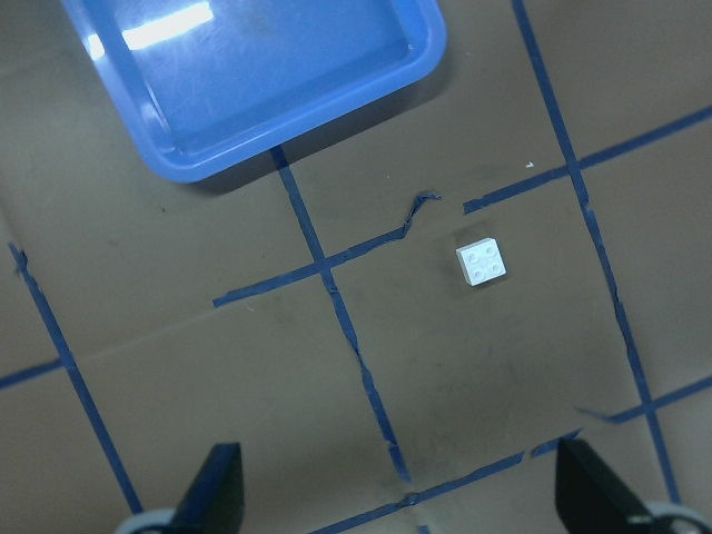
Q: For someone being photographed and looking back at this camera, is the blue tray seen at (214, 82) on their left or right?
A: Right
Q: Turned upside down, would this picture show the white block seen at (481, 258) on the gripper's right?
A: No
